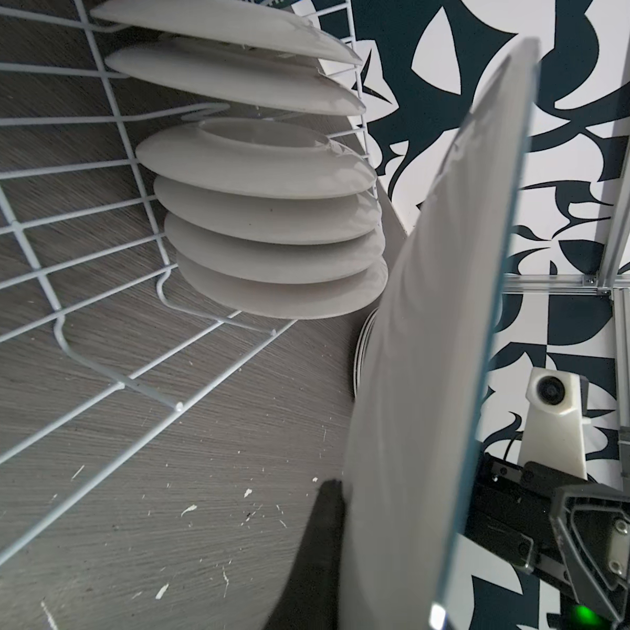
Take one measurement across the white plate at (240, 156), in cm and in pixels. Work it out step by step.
True size ≈ 16.7 cm
Edges: (137, 146), (373, 169)
Size in pixels = √((373 − 137)² + (169 − 146)²) = 237 px
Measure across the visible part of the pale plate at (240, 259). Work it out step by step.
True size ≈ 14.7 cm
Edges: (173, 244), (377, 258)
Size in pixels = √((377 − 173)² + (258 − 244)²) = 204 px
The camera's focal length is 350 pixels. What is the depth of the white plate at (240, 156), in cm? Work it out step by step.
Depth = focal length × true size ÷ size in pixels = 350 × 16.7 ÷ 237 = 24.7 cm
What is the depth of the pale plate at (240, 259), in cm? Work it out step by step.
Depth = focal length × true size ÷ size in pixels = 350 × 14.7 ÷ 204 = 25.2 cm
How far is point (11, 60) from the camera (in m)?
0.204
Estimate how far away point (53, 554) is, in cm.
23.5
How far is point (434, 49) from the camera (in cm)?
49.1
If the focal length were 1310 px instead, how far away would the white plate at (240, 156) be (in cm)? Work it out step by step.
Depth = focal length × true size ÷ size in pixels = 1310 × 16.7 ÷ 237 = 92.3 cm
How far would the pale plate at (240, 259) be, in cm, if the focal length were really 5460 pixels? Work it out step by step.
Depth = focal length × true size ÷ size in pixels = 5460 × 14.7 ÷ 204 = 393.4 cm
